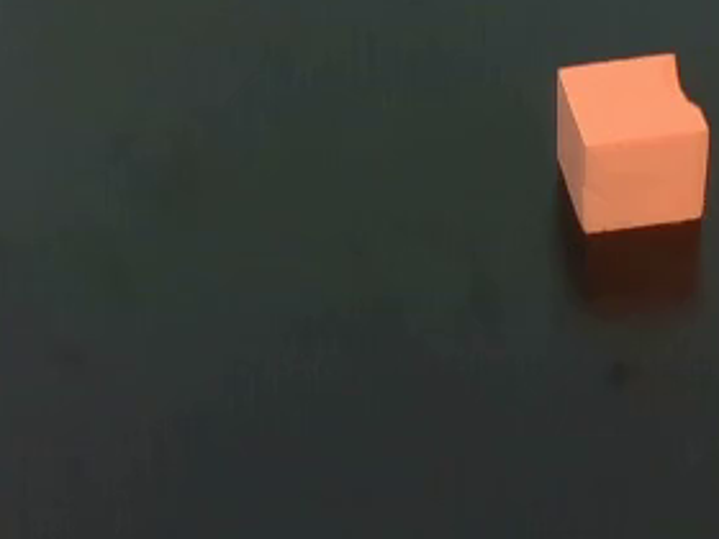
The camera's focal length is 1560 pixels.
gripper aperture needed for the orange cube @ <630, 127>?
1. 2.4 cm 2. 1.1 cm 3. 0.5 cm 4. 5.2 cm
4. 5.2 cm
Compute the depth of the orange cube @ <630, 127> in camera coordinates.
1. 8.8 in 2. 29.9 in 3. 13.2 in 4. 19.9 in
4. 19.9 in
